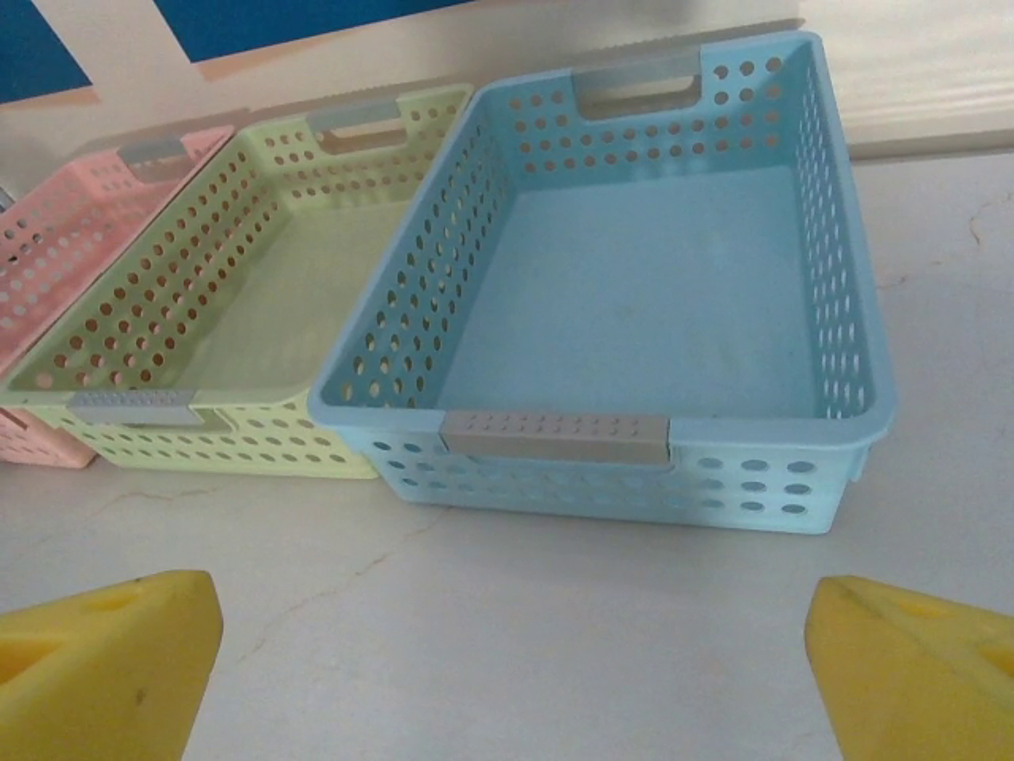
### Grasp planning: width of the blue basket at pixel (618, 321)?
approximately 8.3 inches

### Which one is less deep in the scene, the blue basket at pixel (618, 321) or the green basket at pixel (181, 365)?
the blue basket

